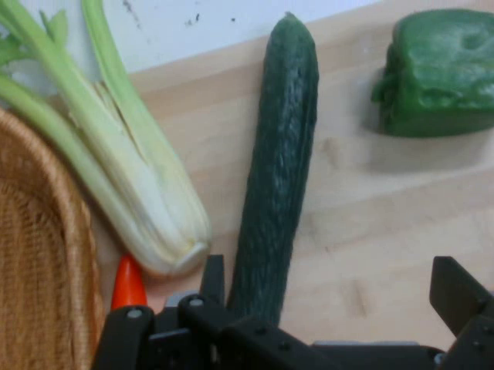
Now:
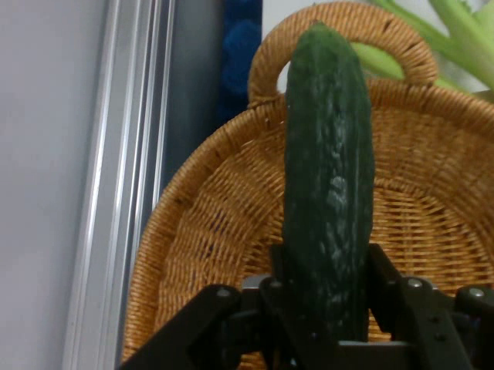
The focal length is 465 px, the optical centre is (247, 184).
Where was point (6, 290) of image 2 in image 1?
out of view
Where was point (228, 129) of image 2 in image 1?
out of view
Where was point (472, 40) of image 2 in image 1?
[33, 51]
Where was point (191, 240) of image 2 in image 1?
out of view
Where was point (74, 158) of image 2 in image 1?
out of view
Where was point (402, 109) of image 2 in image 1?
out of view
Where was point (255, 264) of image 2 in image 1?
out of view
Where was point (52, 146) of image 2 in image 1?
out of view
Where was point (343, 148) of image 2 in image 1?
out of view
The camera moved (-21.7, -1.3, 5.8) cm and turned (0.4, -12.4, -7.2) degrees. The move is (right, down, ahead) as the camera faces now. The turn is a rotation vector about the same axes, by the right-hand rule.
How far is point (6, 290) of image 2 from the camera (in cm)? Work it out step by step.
Match in image 1: out of view, so can't triangulate
Depth ≈ 34.5 cm
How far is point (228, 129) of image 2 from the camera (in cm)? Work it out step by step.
Match in image 1: out of view, so can't triangulate
Depth ≈ 30.5 cm
